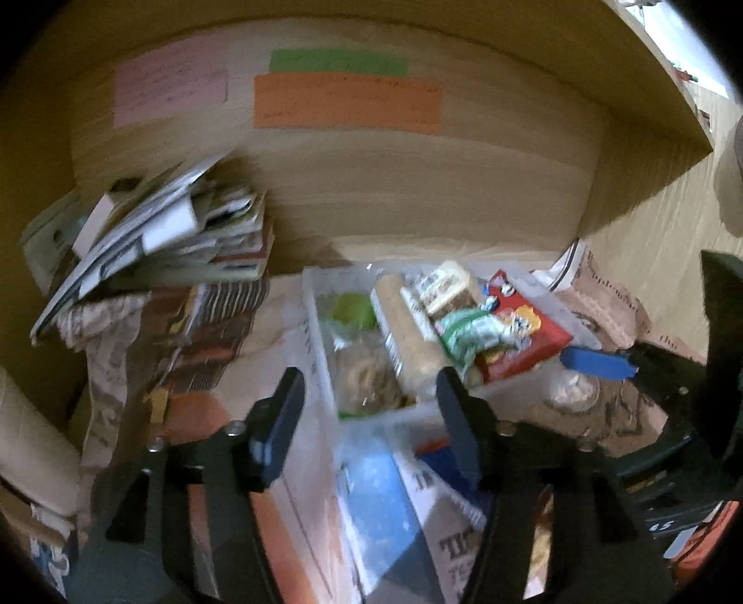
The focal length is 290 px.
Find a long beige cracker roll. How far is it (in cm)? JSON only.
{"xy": [411, 340], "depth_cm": 19.1}
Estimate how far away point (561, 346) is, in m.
0.20
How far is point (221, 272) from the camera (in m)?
0.21
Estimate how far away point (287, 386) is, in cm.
10.2
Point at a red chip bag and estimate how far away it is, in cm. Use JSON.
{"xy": [543, 338], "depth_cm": 21.3}
